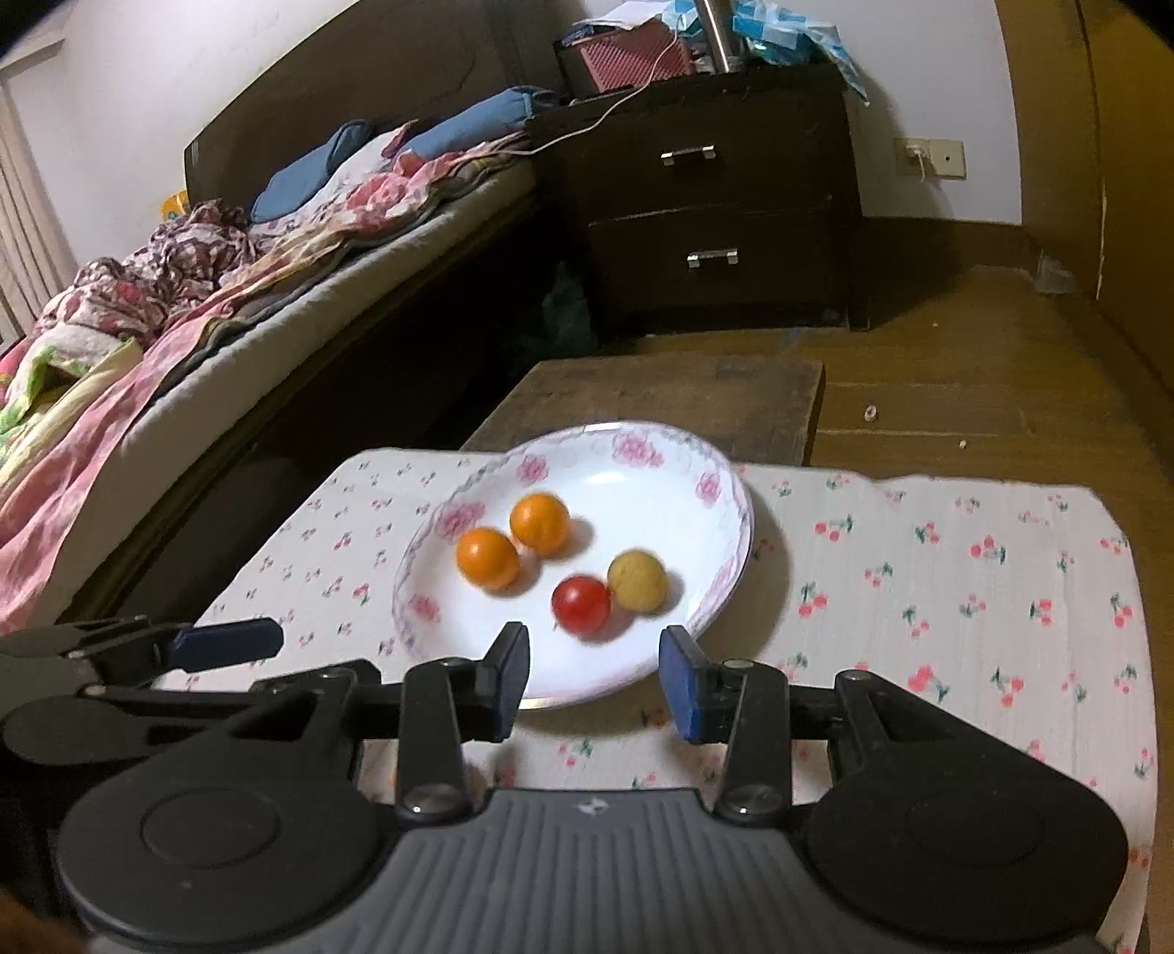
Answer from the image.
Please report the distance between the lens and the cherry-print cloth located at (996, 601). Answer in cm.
Approx. 19.4 cm

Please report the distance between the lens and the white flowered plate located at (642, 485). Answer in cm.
Approx. 31.2 cm

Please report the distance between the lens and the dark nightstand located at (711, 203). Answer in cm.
Approx. 82.4 cm

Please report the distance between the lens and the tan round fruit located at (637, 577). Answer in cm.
Approx. 24.2 cm

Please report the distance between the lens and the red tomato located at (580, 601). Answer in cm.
Approx. 24.0 cm

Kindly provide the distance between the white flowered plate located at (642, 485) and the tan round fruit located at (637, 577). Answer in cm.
Approx. 8.3 cm

